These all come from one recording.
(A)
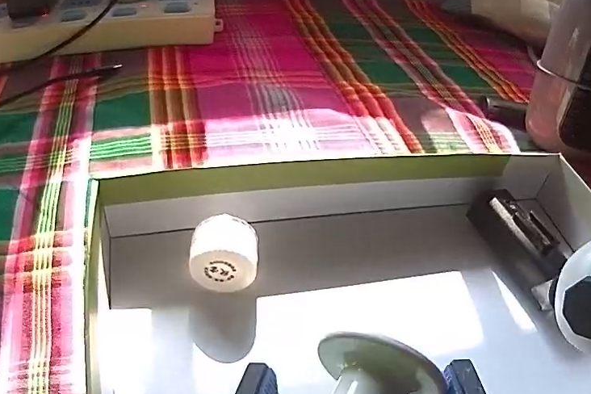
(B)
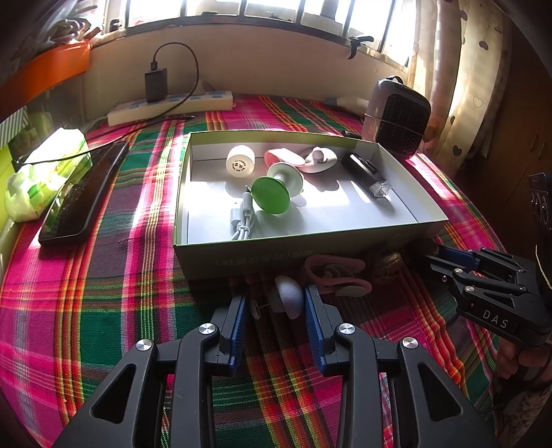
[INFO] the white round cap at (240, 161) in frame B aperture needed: 0.027 m
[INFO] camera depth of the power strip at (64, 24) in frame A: 0.297 m
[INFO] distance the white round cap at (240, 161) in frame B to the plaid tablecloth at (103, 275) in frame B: 0.153 m
